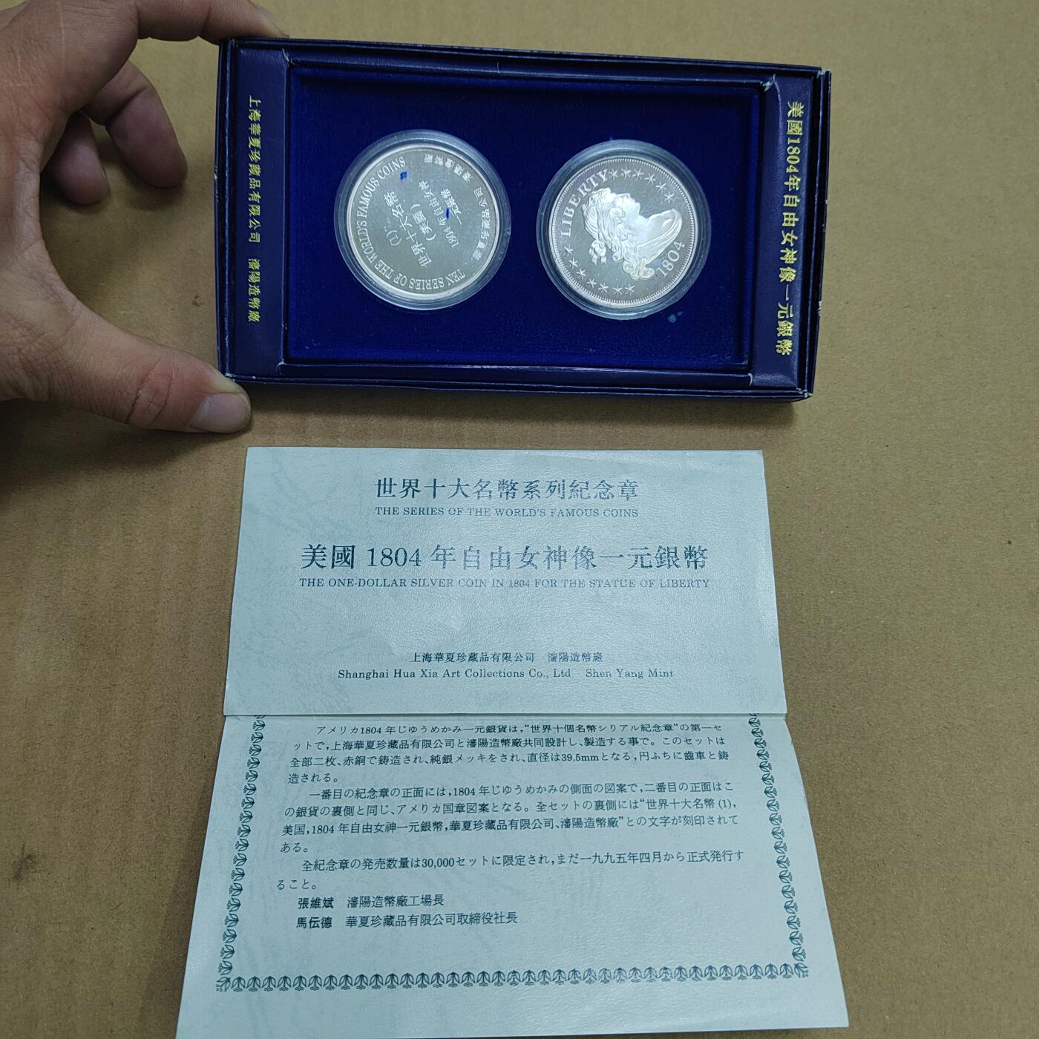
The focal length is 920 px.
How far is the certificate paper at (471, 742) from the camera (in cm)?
22.6
